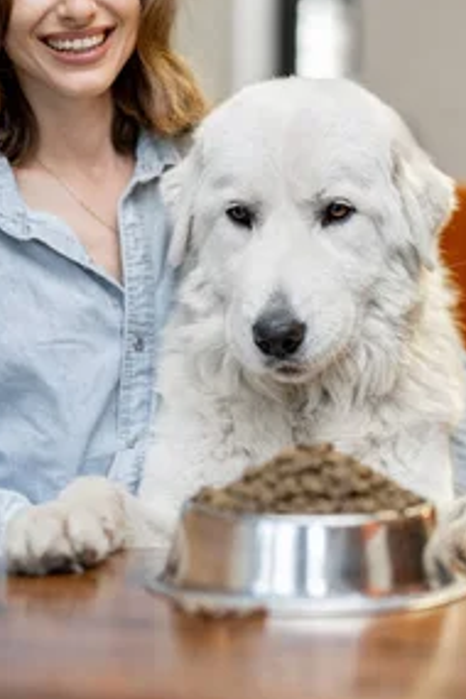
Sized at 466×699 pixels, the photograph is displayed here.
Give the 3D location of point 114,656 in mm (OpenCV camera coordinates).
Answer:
(-83, 214, 1153)

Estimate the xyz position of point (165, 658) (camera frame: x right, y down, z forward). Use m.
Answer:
(-0.05, 0.21, 1.14)

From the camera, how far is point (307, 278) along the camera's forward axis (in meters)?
1.83

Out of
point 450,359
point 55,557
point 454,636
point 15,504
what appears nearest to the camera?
point 454,636

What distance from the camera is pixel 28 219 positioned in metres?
1.97

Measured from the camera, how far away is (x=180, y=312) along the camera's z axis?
201 cm

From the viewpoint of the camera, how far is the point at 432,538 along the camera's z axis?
4.43 ft

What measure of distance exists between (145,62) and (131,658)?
1205 mm

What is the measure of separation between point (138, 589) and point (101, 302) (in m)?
0.69

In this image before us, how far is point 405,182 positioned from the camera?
77.7 inches

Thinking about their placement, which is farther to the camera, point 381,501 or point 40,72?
point 40,72

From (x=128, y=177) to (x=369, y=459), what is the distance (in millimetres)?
536

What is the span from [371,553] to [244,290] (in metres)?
0.57

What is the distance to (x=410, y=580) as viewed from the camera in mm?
1317

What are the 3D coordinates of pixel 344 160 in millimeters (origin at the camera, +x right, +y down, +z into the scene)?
(128, -216, 1910)

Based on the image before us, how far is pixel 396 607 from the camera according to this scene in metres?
1.29

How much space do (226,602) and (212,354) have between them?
669mm

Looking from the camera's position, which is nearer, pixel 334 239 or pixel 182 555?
pixel 182 555

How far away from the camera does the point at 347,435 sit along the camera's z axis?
1908mm

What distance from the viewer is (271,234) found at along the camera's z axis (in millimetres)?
1890

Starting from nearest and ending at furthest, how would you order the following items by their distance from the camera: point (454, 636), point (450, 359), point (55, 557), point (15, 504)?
point (454, 636) < point (55, 557) < point (15, 504) < point (450, 359)

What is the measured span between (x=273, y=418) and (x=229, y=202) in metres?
0.26

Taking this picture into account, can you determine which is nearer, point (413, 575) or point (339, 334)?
point (413, 575)
